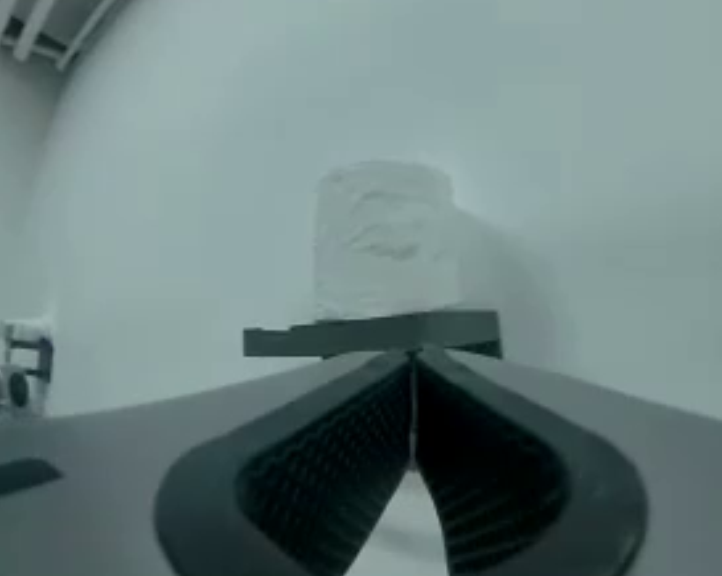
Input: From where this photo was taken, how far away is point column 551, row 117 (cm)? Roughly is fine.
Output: It's about 26 cm away.
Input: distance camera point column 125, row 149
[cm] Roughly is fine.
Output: The camera is 83 cm from point column 125, row 149.
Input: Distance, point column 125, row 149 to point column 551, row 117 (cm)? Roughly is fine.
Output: That's roughly 91 cm.
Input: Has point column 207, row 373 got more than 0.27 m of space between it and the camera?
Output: Yes
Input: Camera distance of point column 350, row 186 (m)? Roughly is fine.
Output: 0.25 m.
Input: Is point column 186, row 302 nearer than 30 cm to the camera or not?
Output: No
